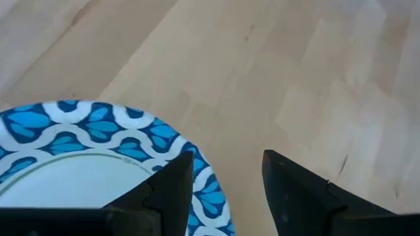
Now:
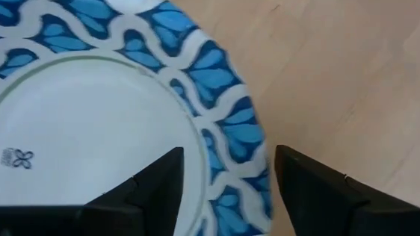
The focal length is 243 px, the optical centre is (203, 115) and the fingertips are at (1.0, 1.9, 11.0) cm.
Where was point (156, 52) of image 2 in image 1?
[146, 150]
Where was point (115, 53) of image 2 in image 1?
[107, 150]
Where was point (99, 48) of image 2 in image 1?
[94, 148]
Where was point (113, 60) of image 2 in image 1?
[103, 154]
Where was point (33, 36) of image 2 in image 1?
[42, 147]
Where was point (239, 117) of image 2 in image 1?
[211, 187]
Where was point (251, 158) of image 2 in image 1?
[221, 213]
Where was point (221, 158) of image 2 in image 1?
[198, 218]
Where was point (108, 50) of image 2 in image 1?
[102, 148]
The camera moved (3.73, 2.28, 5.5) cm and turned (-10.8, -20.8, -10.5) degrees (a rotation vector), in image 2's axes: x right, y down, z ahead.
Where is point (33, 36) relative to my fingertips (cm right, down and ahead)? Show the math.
Match in image 1: (42, 147)
Lens distortion: small
Without the rotation = (42, 147) rotated by (10.8, 20.8, 10.5) degrees = (149, 81)
Disparity in x = 149 - 33 = 116 px
Pixels from centre = 149 - 203 = -54 px
Depth = (focal length * move right - pixels from centre * move ahead) / disparity = (243 * 3.73 - (-54) * 5.5) / 116 = (906.39 - (-297)) / 116 = 1203.39 / 116 = 10.4 cm
Right of the camera = (x - centre x) * depth / focal length = (33 - 203) * 10.4 / 243 = -7.3 cm
Down from the camera = (y - centre y) * depth / focal length = (36 - 115) * 10.4 / 243 = -3.4 cm
Offset = (right, down, depth) - fingertips = (-7.3, -3.4, 10.4) - (1.0, 1.9, 11.0) = (-8.3, -5.3, -0.6) cm
Between the fingers? no
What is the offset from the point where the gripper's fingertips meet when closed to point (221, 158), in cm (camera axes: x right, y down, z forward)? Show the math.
Match in image 1: (198, 218)
Lens distortion: small
Without the rotation = (198, 218) rotated by (10.8, 20.8, 10.5) degrees = (272, 176)
Disparity in x = 272 - 221 = 51 px
Pixels from centre = 272 - 203 = 69 px
Depth = (focal length * move right - pixels from centre * move ahead) / disparity = (243 * 3.73 - 69 * 5.5) / 51 = (906.39 - 379.5) / 51 = 526.89 / 51 = 10.3 cm
Right of the camera = (x - centre x) * depth / focal length = (221 - 203) * 10.3 / 243 = 0.8 cm
Down from the camera = (y - centre y) * depth / focal length = (158 - 115) * 10.3 / 243 = 1.8 cm
Offset = (right, down, depth) - fingertips = (0.8, 1.8, 10.3) - (1.0, 1.9, 11.0) = (-0.2, -0.1, -0.7) cm
Between the fingers? yes
